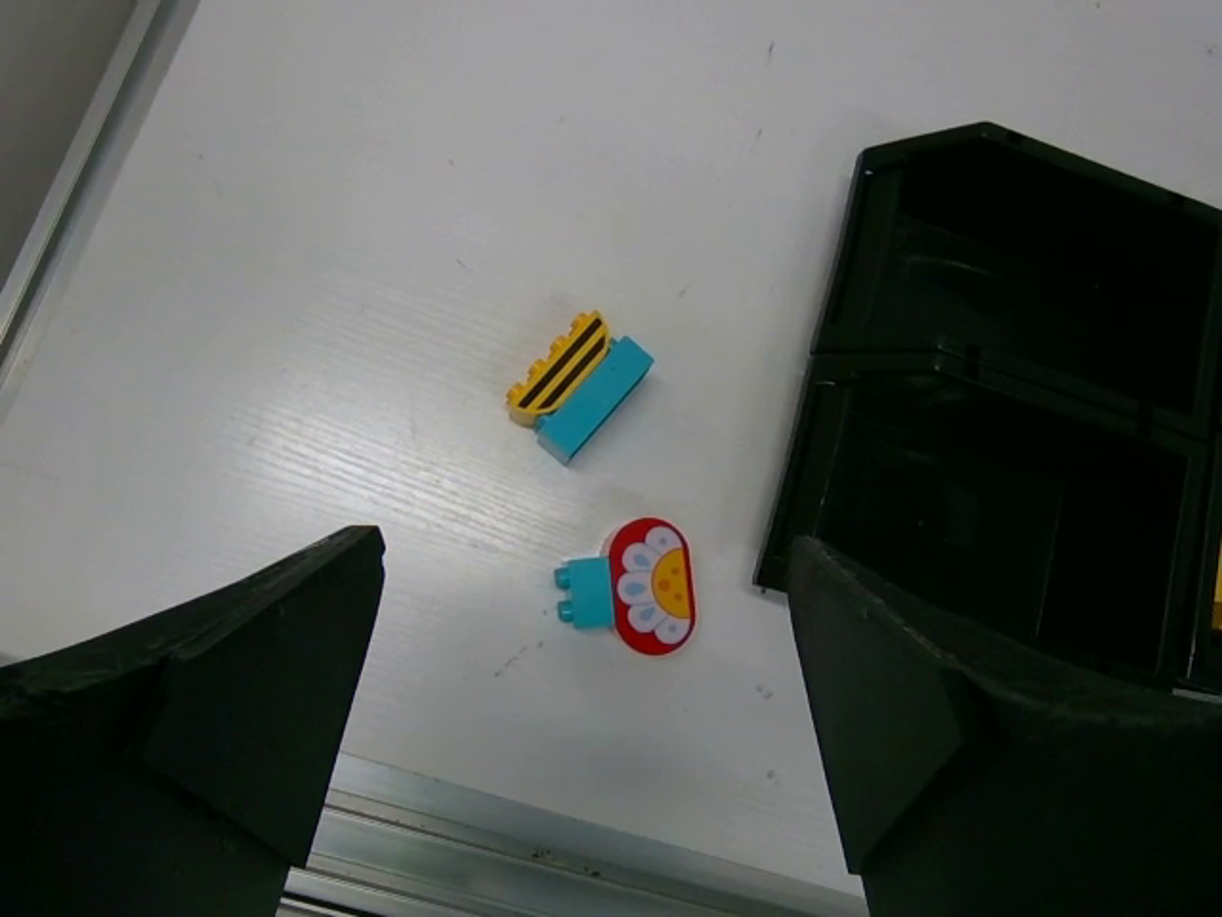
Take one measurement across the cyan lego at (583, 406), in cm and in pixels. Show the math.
Actual span ≈ 6.5 cm
Endpoints: (547, 448), (637, 347)
Span in pixels = √((637 - 547)² + (448 - 347)²) = 135 px
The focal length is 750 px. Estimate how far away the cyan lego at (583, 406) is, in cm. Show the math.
Distance = focal length · actual span / span in pixels = 750 · 6.5 / 135 = 36.1 cm
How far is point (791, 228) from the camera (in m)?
0.418
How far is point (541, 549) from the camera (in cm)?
37.4
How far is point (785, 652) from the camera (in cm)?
38.4
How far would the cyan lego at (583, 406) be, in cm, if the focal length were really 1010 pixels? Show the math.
Distance = focal length · actual span / span in pixels = 1010 · 6.5 / 135 = 48.6 cm
